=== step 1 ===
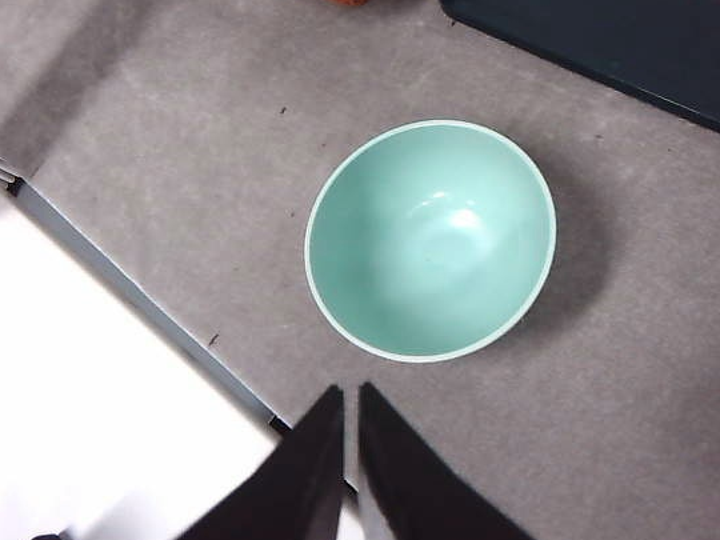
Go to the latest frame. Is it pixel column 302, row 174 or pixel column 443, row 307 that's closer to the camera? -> Pixel column 443, row 307.
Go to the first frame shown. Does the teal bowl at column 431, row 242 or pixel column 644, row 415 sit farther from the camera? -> The teal bowl at column 431, row 242.
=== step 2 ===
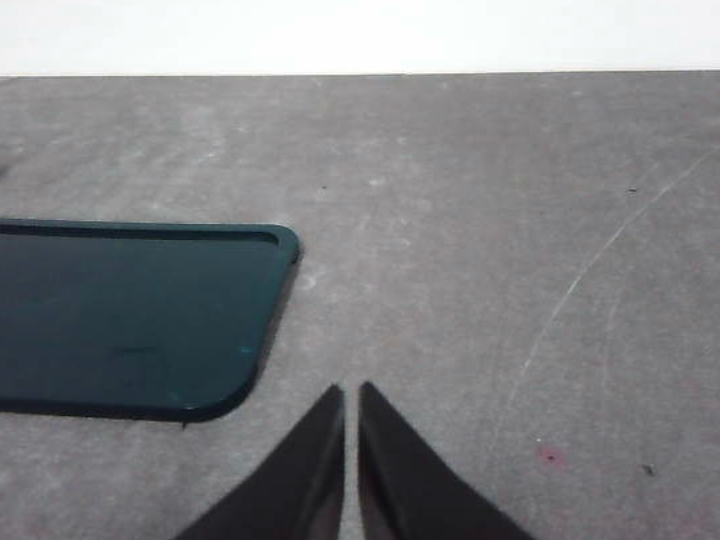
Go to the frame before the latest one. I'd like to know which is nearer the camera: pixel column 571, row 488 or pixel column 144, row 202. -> Pixel column 571, row 488.
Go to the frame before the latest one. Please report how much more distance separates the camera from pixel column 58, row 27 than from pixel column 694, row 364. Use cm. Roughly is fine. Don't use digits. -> Twenty-two centimetres.
